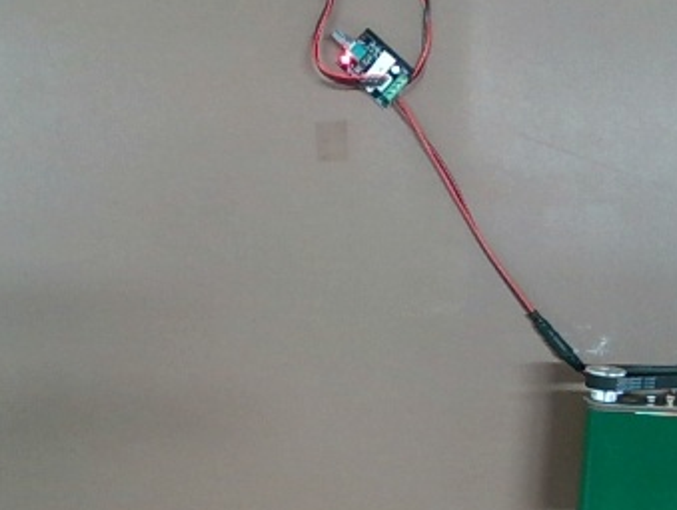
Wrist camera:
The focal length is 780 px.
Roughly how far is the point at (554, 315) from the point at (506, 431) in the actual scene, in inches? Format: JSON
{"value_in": 4}

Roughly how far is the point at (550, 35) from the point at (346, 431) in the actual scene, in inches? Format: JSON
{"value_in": 13}

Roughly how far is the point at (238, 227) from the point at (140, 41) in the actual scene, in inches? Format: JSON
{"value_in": 6}

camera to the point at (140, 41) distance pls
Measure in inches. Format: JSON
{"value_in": 23}

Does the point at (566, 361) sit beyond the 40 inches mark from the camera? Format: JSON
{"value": false}

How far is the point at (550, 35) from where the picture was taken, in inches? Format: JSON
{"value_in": 23}

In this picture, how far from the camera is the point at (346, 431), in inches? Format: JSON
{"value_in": 24}

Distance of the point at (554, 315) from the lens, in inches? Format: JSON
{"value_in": 23}

